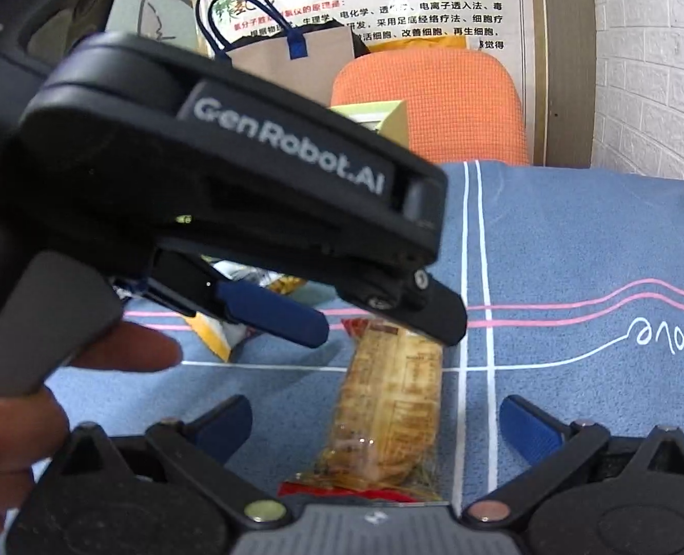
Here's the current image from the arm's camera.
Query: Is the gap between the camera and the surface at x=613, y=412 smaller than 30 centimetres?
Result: Yes
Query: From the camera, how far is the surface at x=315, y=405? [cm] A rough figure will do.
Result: Approximately 17 centimetres
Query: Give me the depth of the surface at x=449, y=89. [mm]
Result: Approximately 616 millimetres
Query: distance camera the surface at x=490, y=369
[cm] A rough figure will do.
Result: Approximately 17 centimetres
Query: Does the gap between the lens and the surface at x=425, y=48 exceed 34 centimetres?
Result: Yes
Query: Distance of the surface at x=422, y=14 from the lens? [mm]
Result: Approximately 804 millimetres
